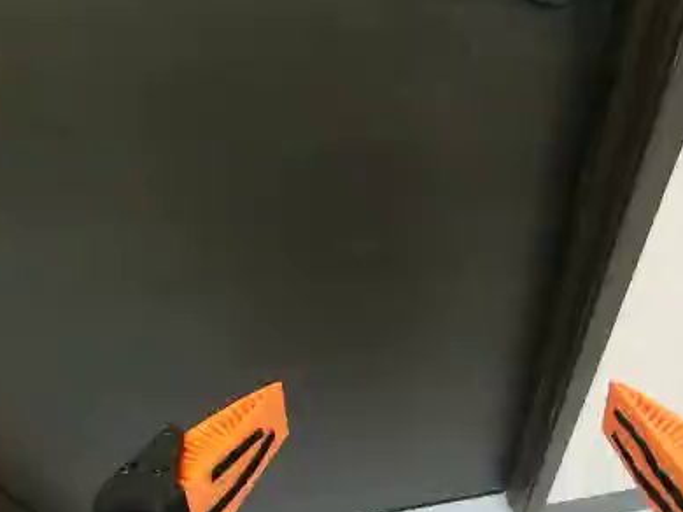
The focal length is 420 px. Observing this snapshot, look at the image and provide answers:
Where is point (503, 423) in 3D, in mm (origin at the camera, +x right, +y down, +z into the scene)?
(303, 320, 727)

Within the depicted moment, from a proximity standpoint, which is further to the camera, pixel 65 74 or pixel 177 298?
pixel 177 298

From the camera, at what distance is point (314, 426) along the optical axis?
708 millimetres

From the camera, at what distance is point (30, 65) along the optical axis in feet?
1.382

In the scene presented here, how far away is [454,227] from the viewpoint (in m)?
0.494

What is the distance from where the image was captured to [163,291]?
550mm

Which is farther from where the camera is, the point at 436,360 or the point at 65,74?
the point at 436,360

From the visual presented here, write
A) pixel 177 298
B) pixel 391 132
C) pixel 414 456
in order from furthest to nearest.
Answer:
pixel 414 456 → pixel 177 298 → pixel 391 132

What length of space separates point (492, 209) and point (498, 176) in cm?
4.2

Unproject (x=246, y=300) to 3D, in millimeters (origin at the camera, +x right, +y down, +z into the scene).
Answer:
(-115, 58, 557)

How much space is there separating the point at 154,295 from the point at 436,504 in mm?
763

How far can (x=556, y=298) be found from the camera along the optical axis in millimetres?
542

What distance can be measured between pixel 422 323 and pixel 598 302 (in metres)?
0.237

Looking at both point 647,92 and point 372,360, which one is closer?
point 647,92

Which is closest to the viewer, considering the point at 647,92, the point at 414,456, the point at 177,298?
the point at 647,92

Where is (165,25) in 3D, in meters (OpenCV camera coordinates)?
(-0.137, -0.184, 0.396)

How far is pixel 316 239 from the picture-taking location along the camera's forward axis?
507mm

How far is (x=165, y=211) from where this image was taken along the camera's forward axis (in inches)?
19.33

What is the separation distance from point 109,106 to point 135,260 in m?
0.167

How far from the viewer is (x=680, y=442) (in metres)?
0.108

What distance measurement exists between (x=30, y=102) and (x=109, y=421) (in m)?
0.463

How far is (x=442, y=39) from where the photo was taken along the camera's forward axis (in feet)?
1.266

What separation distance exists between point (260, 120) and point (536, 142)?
11.10 inches
